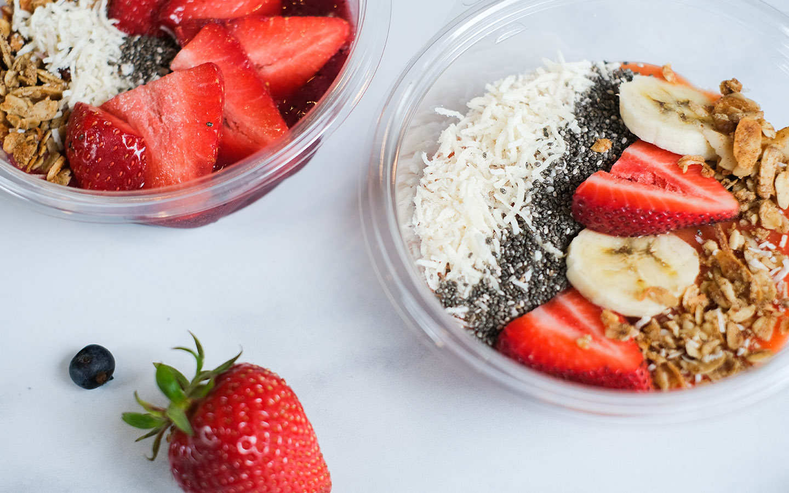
Operator: Camera distance of the banana slice at <631, 270>?
Robot: 201 mm.
Operator: What's the physical length of the banana slice at <631, 270>?
Robot: 30 mm.
Operator: What does the sliced strawberry at <649, 195> measure across?
Robot: 21 mm.
Operator: What's the end-to-end length of the sliced strawberry at <649, 195>?
Robot: 37 mm.
